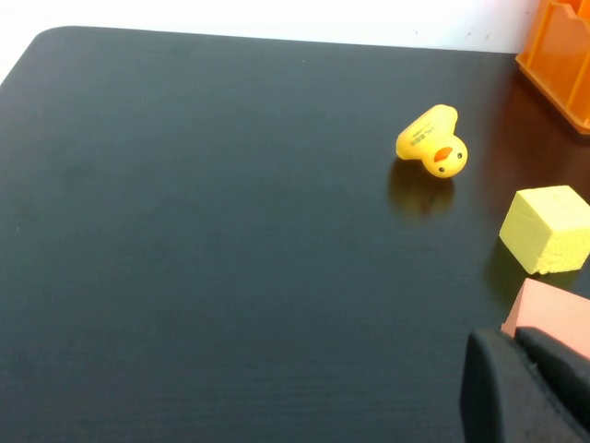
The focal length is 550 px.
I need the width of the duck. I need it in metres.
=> around 0.044 m
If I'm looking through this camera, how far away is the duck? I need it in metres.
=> around 0.378 m
